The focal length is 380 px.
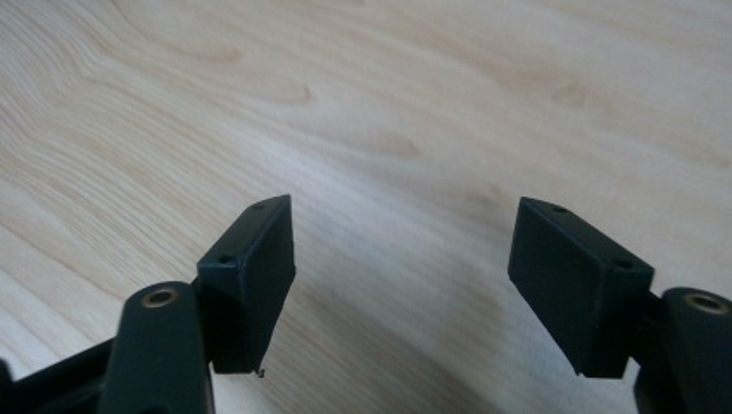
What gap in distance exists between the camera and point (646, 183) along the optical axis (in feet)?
0.432

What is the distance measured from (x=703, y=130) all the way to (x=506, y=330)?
114mm

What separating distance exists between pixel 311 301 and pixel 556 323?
0.221 ft

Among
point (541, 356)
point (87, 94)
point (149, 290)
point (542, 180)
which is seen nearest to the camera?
point (149, 290)

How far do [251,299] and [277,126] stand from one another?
9.1cm

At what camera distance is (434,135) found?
0.143 meters

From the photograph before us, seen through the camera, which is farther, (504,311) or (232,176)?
(232,176)

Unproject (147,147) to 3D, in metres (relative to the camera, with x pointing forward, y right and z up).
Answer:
(0.143, -0.083, 0.022)

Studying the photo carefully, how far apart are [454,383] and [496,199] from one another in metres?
0.061

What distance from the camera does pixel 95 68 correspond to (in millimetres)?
164

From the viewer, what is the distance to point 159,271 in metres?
0.120

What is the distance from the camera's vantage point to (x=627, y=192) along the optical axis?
0.427 feet

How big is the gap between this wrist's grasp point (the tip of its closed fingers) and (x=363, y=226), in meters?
0.016

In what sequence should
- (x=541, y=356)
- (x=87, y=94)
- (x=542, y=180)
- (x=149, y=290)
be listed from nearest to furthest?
(x=149, y=290) → (x=541, y=356) → (x=542, y=180) → (x=87, y=94)

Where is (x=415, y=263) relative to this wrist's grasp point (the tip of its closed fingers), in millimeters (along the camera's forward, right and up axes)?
(7, 7, -12)

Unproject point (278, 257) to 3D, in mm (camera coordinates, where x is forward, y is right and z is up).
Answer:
(86, -20, -12)

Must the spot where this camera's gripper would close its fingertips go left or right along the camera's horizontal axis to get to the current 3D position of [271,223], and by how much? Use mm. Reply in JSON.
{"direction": "left", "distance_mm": 29}

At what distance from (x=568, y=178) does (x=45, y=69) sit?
0.221 metres

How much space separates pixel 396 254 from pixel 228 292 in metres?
0.064

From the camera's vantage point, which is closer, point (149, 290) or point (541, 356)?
point (149, 290)

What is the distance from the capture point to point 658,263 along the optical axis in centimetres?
11.8

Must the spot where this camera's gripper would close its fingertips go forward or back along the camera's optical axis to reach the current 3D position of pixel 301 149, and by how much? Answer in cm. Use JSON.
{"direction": "forward", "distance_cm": 2.9}

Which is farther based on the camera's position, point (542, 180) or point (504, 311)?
point (542, 180)

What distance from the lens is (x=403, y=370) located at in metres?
0.105

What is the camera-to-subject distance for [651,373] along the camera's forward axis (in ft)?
0.211

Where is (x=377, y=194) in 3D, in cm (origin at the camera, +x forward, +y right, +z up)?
(13.1, 0.4, 0.4)

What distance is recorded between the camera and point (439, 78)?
0.513 ft
